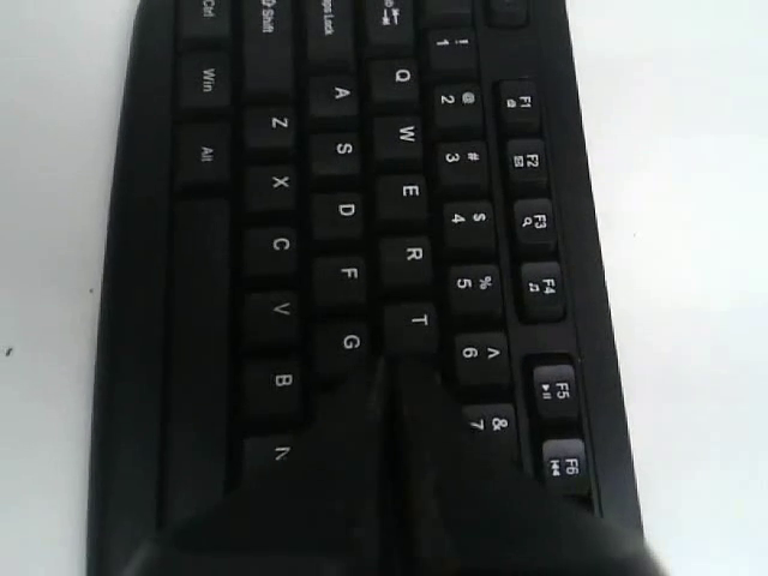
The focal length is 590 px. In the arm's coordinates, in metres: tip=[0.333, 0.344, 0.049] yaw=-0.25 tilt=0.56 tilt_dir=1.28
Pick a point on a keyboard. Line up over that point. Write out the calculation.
Keyboard: pixel (353, 177)
Where the gripper would land: (382, 419)
Offset right in the picture: about -0.009 m
Offset up in the picture: about 0.069 m
Picture right, in the arm's axes = (cos(yaw), sin(yaw)) = (cos(-0.25), sin(-0.25)) = (0.969, -0.247)
Picture up, in the arm's axes = (-sin(yaw), cos(yaw)) = (0.247, 0.969)
Move = offset right * picture right + offset up * picture up = -0.009 * (0.969, -0.247) + 0.069 * (0.247, 0.969) = (0.008, 0.069) m
Target = tip + move = (0.333, 0.344) + (0.008, 0.069) = (0.341, 0.413) m
Length of the move = sqrt(0.008^2 + 0.069^2) = 0.069 m
Lined up to begin with (within 0.02 m)? 0.069 >= 0.02, so no
